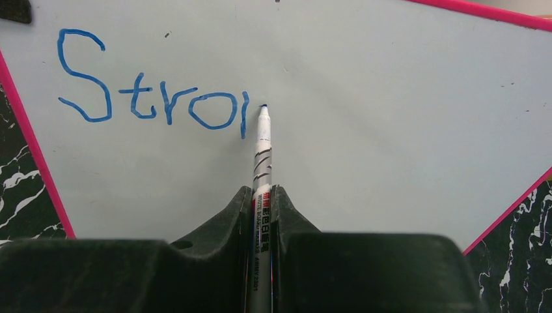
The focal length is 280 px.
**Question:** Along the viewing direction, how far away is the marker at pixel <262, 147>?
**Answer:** 6.1 inches

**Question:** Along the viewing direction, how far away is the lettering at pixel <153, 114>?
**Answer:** 7.1 inches

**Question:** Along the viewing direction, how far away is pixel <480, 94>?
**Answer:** 7.9 inches

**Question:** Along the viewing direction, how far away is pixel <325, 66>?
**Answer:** 6.9 inches

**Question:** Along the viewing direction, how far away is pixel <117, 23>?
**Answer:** 5.8 inches

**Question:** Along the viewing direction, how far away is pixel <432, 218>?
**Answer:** 11.3 inches

